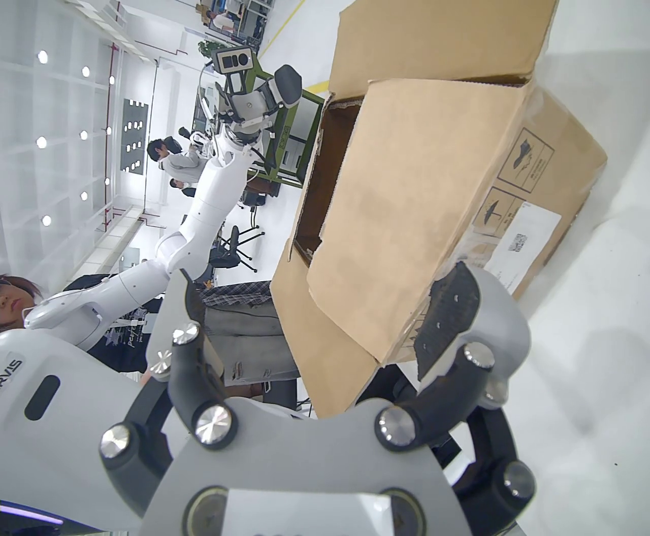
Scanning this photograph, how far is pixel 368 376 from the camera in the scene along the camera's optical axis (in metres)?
0.226

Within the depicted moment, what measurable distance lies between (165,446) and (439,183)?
0.202m

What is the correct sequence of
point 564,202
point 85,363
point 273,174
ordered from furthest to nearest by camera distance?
point 273,174, point 85,363, point 564,202

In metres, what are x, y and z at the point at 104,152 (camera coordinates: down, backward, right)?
(-2.578, -5.464, -5.010)

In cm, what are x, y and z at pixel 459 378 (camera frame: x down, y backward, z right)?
(3.1, -6.2, 3.8)

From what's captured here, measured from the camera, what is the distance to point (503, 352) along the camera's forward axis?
68 mm

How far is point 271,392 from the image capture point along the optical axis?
106.7cm

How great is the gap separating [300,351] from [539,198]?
31.1 centimetres

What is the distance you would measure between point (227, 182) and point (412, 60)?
43.2 centimetres

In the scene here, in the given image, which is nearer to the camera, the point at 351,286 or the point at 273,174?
the point at 351,286

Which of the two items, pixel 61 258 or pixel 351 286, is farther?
pixel 61 258

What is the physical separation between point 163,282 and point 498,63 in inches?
24.94

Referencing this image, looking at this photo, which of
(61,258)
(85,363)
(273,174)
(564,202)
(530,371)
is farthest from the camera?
(61,258)

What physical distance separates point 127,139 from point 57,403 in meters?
7.258

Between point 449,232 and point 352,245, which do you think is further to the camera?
point 352,245

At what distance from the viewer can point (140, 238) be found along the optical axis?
5486 millimetres

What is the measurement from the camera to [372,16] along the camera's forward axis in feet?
0.823

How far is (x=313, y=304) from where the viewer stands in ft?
1.107

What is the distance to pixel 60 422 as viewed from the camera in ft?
0.982

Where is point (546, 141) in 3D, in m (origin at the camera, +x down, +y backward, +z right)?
(-0.082, -0.152, 0.158)

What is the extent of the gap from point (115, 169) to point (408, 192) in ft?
24.669

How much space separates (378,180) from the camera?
223mm

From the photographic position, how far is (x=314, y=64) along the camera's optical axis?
248.6 cm
